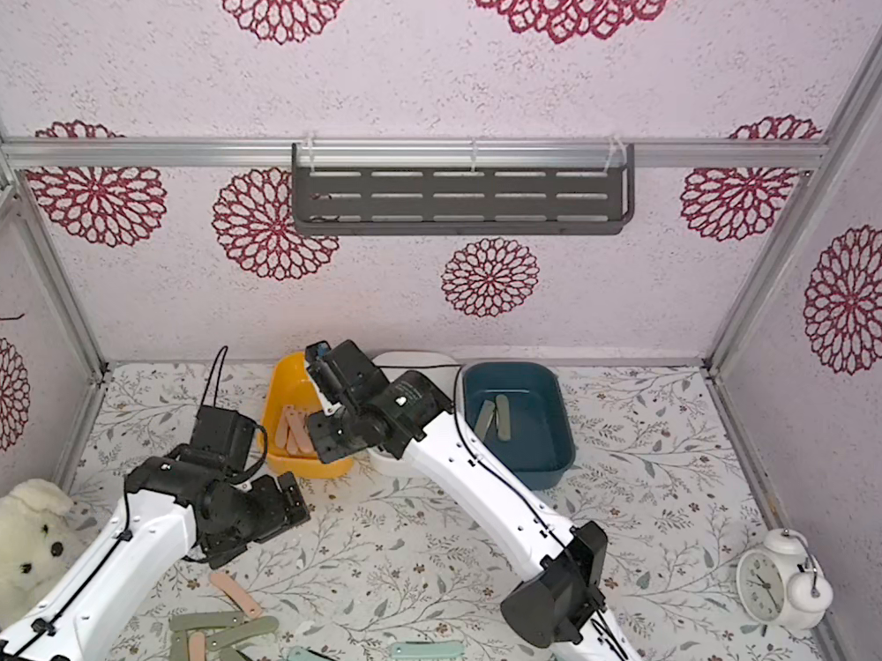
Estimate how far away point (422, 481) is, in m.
1.07
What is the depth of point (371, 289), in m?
1.16
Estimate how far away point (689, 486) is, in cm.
106.4
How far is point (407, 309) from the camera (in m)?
1.19
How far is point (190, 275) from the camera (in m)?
1.13
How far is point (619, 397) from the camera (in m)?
1.19
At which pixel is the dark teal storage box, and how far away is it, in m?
(533, 392), 1.172 m
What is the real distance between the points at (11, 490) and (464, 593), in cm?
61.7
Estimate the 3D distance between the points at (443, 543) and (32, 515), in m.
0.56
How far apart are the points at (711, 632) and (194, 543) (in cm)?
72.3
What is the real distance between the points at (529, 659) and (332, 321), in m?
0.67
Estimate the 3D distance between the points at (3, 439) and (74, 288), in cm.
30.4
